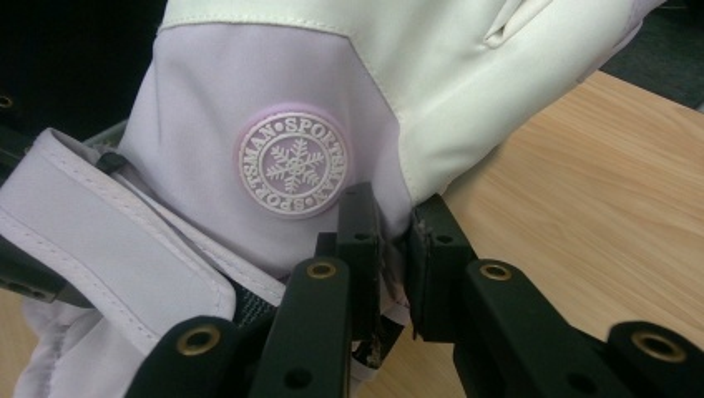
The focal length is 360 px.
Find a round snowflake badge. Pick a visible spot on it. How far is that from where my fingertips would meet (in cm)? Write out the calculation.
Where the fingertips would meet: at (379, 226), depth ≈ 11.2 cm
Round snowflake badge: at (291, 161), depth ≈ 9.2 cm
Forward = object depth - fingertip depth = 9.2 - 11.2 = -2.0 cm
Right of the fingertips ≈ -2.4 cm
Down from the fingertips ≈ -1.8 cm
Total distance = √(forward² + right² + down²) = √((-2.0)² + (-2.4)² + (-1.8)²) = 3.6 cm
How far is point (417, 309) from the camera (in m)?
0.083
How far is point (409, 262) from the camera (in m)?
0.093
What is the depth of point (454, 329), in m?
0.080
